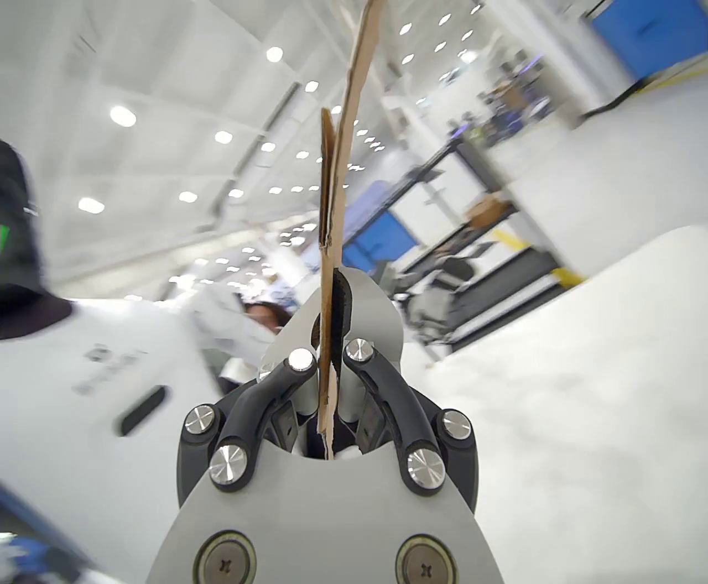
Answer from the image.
The camera sees the spot at pixel (145, 170) at a depth of 332.2 centimetres.
In this image, the depth of the spot at pixel (381, 552) is roughly 4.7 centimetres.
Taking depth into account, the spot at pixel (145, 170) and the spot at pixel (349, 392) are 427.6 centimetres apart.
The spot at pixel (501, 550) has a depth from the camera of 28.3 centimetres.
Relative to the camera, the spot at pixel (223, 427) sits at a depth of 6.9 centimetres.
Between the spot at pixel (349, 392) and the spot at pixel (541, 415), the one that comes first in depth is the spot at pixel (349, 392).
Straight-line distance, the spot at pixel (223, 427) to the spot at pixel (541, 415): 49.0 centimetres.
The camera sees the spot at pixel (328, 71) at a depth of 389.1 centimetres.
